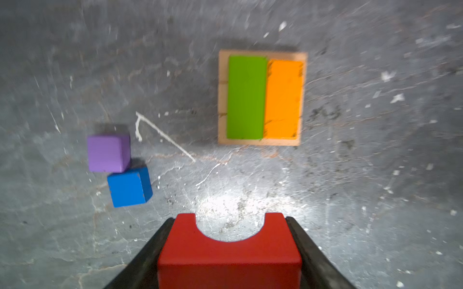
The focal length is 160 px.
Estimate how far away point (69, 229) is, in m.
0.167
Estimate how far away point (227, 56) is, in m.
0.136
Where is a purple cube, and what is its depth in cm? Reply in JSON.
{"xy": [108, 147], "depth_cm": 14.2}
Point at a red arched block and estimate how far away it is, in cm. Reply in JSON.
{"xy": [198, 262], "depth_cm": 6.6}
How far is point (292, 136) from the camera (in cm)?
13.4
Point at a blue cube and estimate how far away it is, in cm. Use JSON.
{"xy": [129, 184], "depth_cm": 14.7}
